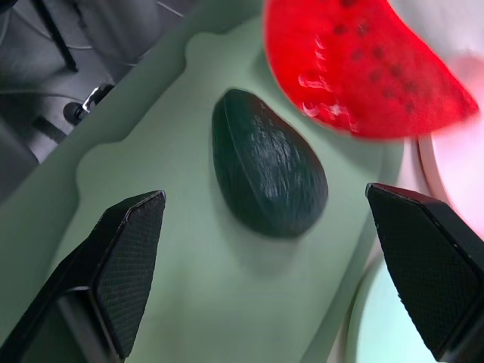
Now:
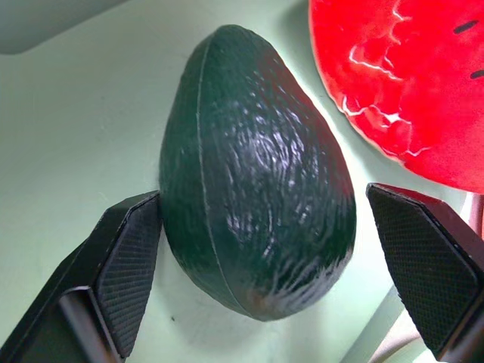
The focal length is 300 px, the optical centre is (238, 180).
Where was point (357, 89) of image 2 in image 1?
[308, 97]
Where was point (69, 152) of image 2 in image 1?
[162, 184]
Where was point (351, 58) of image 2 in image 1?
[300, 83]
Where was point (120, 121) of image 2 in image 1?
[182, 158]
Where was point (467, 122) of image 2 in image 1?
[377, 102]
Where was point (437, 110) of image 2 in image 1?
[359, 99]
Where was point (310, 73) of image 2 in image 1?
[278, 96]
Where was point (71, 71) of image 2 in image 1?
[148, 139]
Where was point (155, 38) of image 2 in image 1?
[185, 105]
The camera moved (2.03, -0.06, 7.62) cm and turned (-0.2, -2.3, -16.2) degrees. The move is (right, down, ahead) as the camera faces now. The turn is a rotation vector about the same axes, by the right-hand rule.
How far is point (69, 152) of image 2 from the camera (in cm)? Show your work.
Match in image 1: (162, 184)
Lens distortion: small
Corrected for the turn = (162, 184) rotated by (0.2, 2.3, 16.2) degrees = (177, 163)
Parallax in x = 177 - 69 = 108 px
Pixels from centre = 177 - 238 = -61 px
Depth = (focal length * move right - pixels from centre * move ahead) / parallax = (300 * 2.03 - (-61) * 7.62) / 108 = (609 - (-464.82)) / 108 = 1073.82 / 108 = 9.9 cm
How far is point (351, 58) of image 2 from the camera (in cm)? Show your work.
Match in image 1: (300, 83)
Lens distortion: small
Corrected for the turn = (300, 83) rotated by (0.2, 2.3, 16.2) degrees = (338, 104)
Parallax in y = 104 - 58 = 46 px
Pixels from centre = 104 - 180 = -76 px
Depth = (focal length * move down - pixels from centre * move ahead) / parallax = (300 * (-0.06) - (-76) * 7.62) / 46 = (-18 - (-579.12)) / 46 = 561.12 / 46 = 12.2 cm
